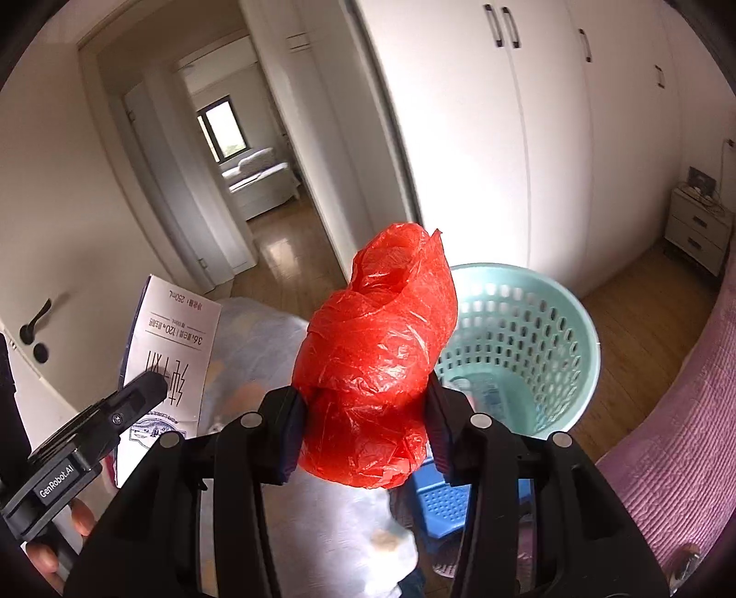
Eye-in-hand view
Question: What's the depth to the crumpled red plastic bag located at (377, 359)?
Answer: 8.4 centimeters

Question: What's the depth to the spot at pixel (525, 389)?
Answer: 39.7 centimeters

Question: What's the depth to the blue stool located at (441, 505)?
Answer: 34.7 centimeters

Question: What's the depth to the mint green perforated basket located at (543, 340)?
Answer: 32.8 centimeters

Question: What's the depth to the spot at pixel (309, 83)?
Answer: 80.3 centimeters

Question: What's the depth to the spot at pixel (198, 154)?
Answer: 175.8 centimeters

Question: Distance of the spot at pixel (239, 131) from the lens?
Answer: 404.9 centimeters

